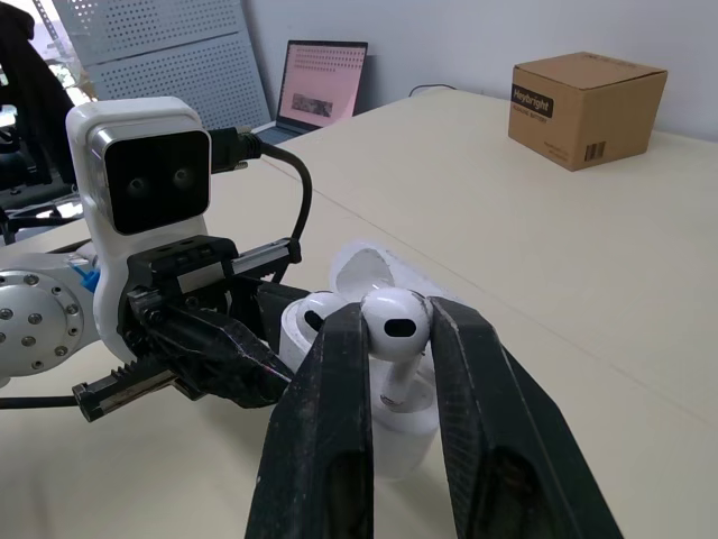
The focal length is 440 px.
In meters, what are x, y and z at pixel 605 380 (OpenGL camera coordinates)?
(0.159, -0.070, -0.282)

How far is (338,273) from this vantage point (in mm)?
153

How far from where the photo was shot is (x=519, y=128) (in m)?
0.558

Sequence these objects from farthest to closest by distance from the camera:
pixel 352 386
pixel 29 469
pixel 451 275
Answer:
pixel 451 275 > pixel 29 469 > pixel 352 386

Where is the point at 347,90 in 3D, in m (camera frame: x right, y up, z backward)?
(-0.029, 0.396, -0.959)

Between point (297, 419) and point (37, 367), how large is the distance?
0.232m

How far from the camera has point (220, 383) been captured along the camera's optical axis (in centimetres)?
14.0

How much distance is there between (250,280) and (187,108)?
7.3cm

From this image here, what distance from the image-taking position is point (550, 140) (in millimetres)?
512

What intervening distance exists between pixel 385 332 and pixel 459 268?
1.014 ft

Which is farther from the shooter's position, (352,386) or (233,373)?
(233,373)

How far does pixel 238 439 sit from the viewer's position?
28.6 cm

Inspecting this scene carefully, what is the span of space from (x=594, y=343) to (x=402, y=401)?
9.98 inches

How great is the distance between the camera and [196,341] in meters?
0.140

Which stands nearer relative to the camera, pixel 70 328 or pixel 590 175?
pixel 70 328

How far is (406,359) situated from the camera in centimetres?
9.7

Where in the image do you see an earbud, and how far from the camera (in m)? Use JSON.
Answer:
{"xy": [393, 321], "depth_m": 0.092}

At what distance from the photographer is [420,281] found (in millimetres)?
130
